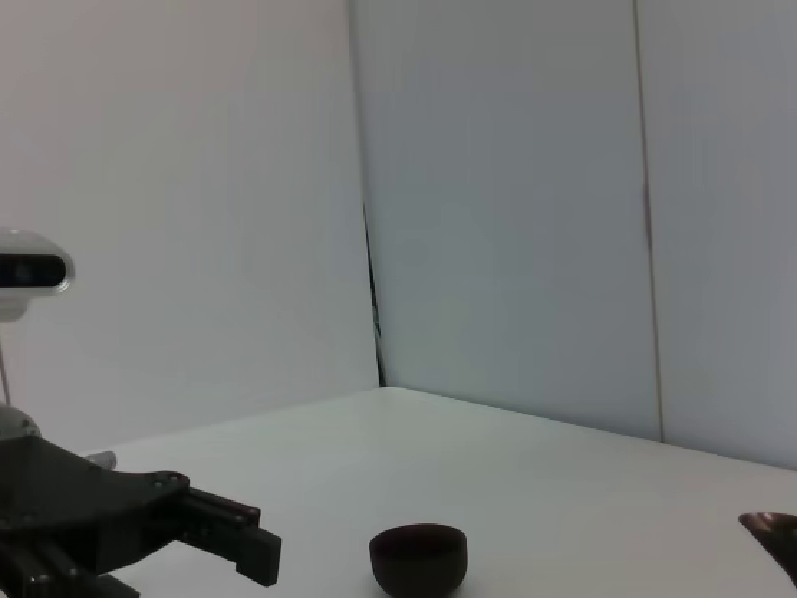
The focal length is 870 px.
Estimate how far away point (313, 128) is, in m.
0.927
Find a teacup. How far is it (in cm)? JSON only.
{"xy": [418, 559], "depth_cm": 43.0}
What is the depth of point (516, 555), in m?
0.505
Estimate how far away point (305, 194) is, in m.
0.934
